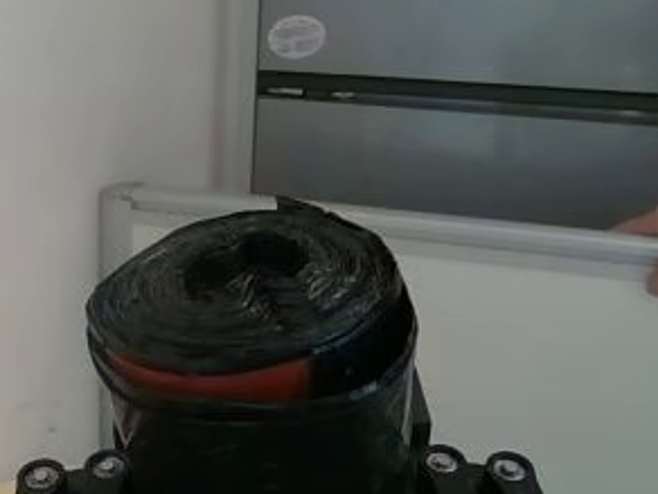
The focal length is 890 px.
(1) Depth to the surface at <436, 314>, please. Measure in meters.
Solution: 0.705 m
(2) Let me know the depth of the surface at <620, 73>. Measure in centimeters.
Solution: 94.2 cm
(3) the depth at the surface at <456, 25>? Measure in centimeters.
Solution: 96.2 cm
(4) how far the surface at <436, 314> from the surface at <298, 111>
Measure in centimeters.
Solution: 38.9 cm
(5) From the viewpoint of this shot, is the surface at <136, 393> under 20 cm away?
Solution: Yes
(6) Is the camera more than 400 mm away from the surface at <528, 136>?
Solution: Yes
